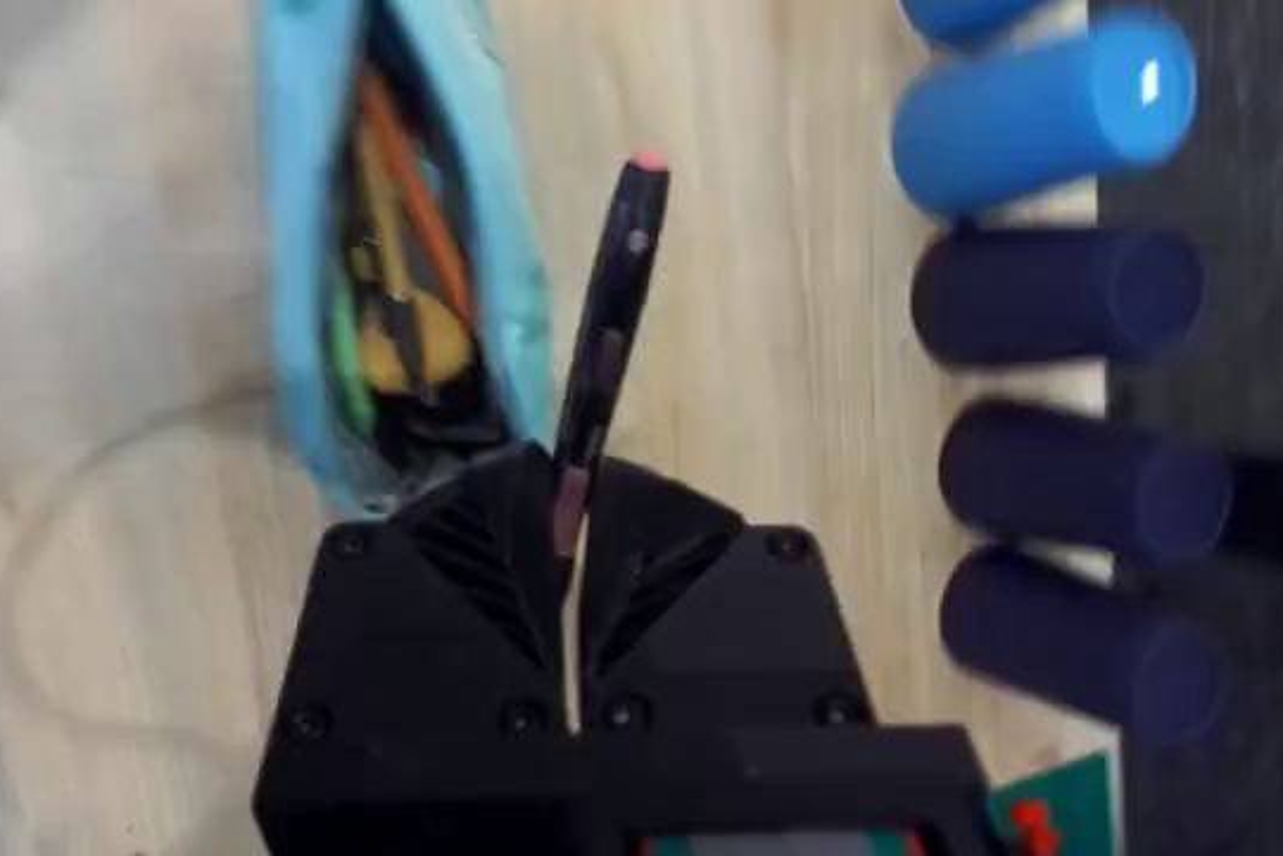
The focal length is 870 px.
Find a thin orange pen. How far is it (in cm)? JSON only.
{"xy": [381, 115], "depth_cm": 32.0}
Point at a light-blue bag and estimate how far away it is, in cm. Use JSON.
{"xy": [307, 74], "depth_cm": 27.9}
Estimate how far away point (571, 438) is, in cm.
18.7
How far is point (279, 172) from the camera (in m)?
0.322
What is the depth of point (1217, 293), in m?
1.582
